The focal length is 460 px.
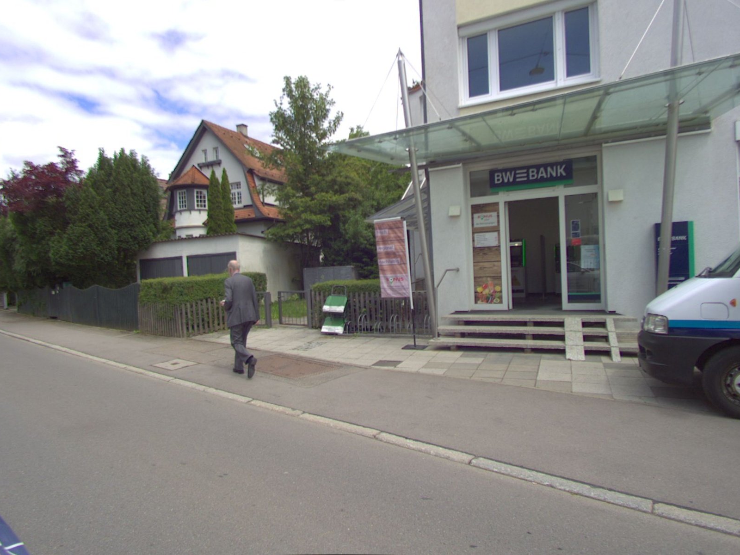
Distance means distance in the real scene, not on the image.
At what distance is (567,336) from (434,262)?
2753mm

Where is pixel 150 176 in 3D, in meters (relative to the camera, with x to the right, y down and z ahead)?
(-8.58, -3.84, 17.54)

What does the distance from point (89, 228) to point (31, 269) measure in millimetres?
3972

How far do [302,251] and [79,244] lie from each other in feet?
27.0

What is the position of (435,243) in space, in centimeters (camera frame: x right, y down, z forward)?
(132, -67, 951)

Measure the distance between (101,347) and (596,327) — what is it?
10.2 meters

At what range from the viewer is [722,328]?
4.35 metres

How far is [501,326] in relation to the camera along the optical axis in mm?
8076

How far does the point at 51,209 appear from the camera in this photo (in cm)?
1565

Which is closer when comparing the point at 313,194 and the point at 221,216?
the point at 313,194

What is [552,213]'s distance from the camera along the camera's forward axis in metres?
13.4

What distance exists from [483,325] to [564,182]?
3.17 metres

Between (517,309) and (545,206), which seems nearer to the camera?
(517,309)

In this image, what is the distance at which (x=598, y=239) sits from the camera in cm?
1034

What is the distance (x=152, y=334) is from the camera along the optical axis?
11.4m

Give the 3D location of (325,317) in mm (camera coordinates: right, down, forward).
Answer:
(-1039, 904, 10703)

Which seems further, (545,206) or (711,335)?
(545,206)

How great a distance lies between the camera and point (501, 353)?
738 cm

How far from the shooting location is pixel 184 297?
1063 centimetres

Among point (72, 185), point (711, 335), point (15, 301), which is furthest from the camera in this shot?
point (15, 301)

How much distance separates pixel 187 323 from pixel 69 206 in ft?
26.4

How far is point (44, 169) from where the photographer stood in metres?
15.8

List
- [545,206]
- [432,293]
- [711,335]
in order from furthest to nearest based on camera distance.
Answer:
[545,206]
[432,293]
[711,335]
